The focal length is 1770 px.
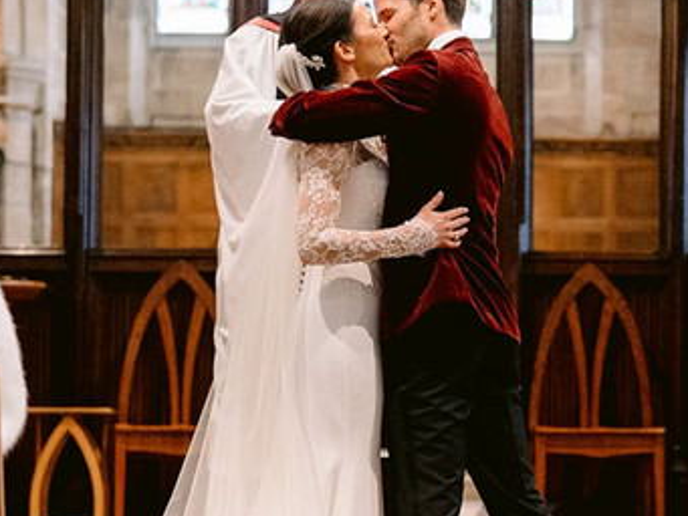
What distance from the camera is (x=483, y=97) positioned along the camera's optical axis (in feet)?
12.7

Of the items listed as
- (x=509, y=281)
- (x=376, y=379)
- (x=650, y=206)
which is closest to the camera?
(x=376, y=379)

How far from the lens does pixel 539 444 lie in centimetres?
641

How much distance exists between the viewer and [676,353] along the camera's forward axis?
22.3 feet

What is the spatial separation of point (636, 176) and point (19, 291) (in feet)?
17.9

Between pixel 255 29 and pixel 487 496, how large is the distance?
1388mm

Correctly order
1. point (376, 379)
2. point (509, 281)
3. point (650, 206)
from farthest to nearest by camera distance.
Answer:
1. point (650, 206)
2. point (509, 281)
3. point (376, 379)

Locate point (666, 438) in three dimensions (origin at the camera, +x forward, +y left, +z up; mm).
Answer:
(6813, -1253, -701)

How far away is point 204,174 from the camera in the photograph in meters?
11.1

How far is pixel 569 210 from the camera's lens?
11093 mm

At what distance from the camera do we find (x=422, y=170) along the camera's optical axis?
389cm

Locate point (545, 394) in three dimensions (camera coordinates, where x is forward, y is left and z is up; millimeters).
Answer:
(6911, -792, -534)

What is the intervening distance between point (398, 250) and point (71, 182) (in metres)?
3.46

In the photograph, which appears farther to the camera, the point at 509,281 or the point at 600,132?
the point at 600,132

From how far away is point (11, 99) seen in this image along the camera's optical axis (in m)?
12.2

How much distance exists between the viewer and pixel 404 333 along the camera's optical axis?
384 centimetres

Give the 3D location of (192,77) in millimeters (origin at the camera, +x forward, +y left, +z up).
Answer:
(13145, 1110, 1326)

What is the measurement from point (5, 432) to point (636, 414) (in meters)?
4.40

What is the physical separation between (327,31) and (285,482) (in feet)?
3.45

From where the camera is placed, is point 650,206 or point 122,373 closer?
point 122,373

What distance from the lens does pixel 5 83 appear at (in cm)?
1225

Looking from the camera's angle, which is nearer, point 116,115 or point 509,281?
point 509,281

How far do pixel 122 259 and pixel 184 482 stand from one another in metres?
2.97
